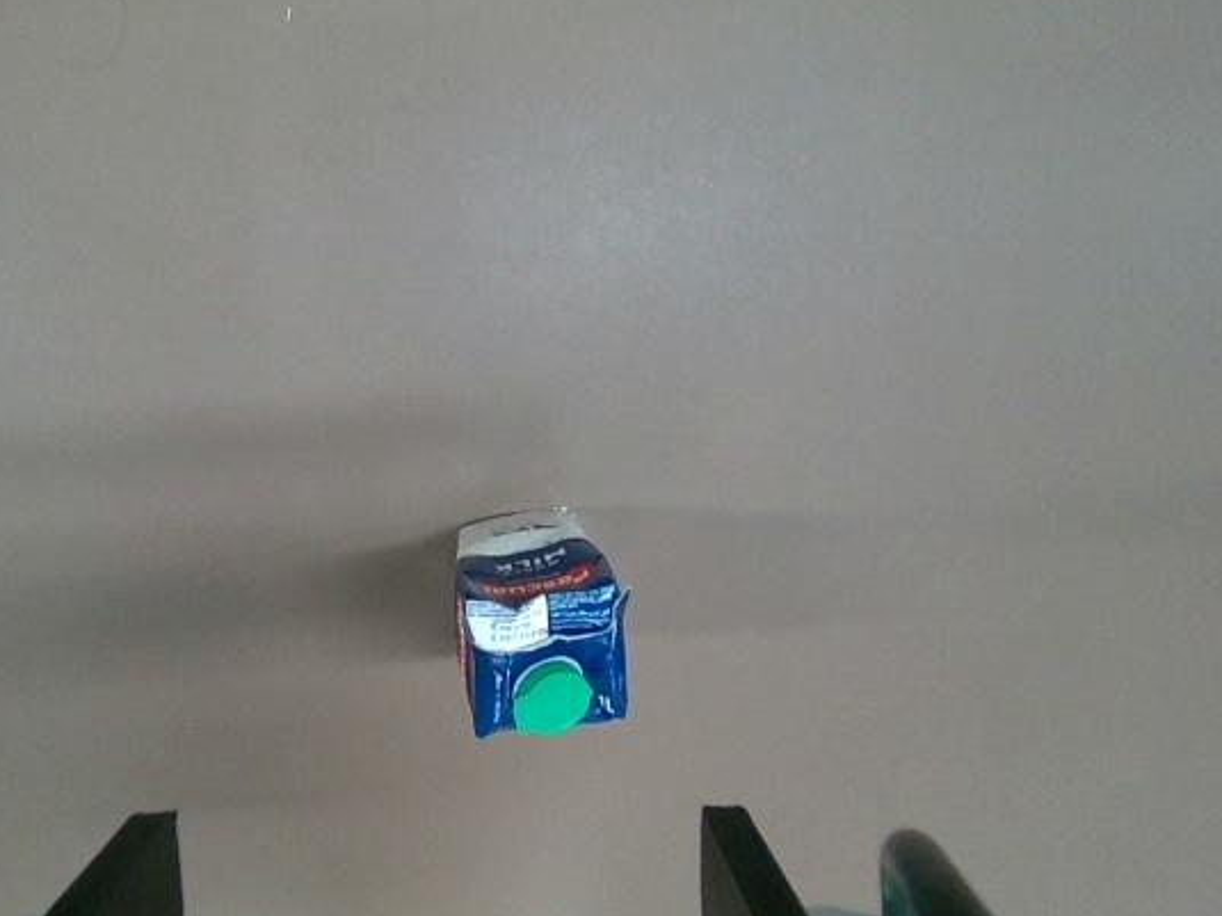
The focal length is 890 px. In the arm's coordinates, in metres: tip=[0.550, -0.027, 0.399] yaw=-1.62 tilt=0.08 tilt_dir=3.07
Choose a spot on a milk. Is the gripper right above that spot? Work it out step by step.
Milk: at (537, 649)
Spot straight below the gripper: (476, 470)
Offset right in the picture ≈ 0.028 m
Offset up in the picture ≈ -0.043 m
Picture right, in the arm's axes = (cos(yaw), sin(yaw)) = (cos(-1.62), sin(-1.62)) = (-0.049, -0.999)
Picture up, in the arm's axes = (-sin(yaw), cos(yaw)) = (0.999, -0.049)
Move = offset right × picture right + offset up × picture up = 0.028 × (-0.049, -0.999) + (-0.043) × (0.999, -0.049) = (-0.044, -0.026) m
New position = tip + move = (0.550, -0.027) + (-0.044, -0.026) = (0.506, -0.053) m
Length of the move = √((-0.044)² + (-0.026)²) = 0.051 m
Lined up (within 0.02 m)? 0.051 ≥ 0.02, so no
